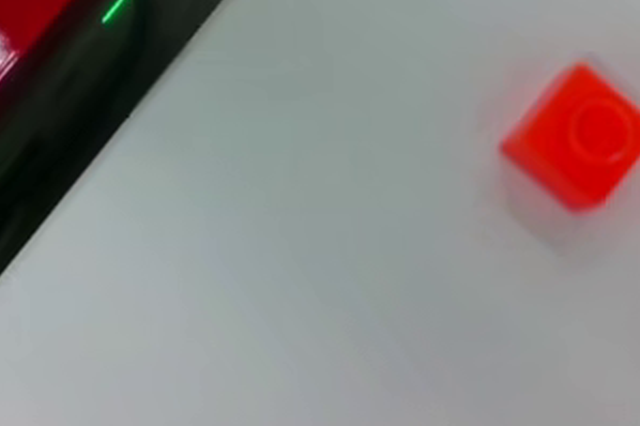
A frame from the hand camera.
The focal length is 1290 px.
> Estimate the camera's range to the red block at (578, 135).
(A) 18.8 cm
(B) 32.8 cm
(A)
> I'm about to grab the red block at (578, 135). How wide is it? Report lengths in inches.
0.6 in
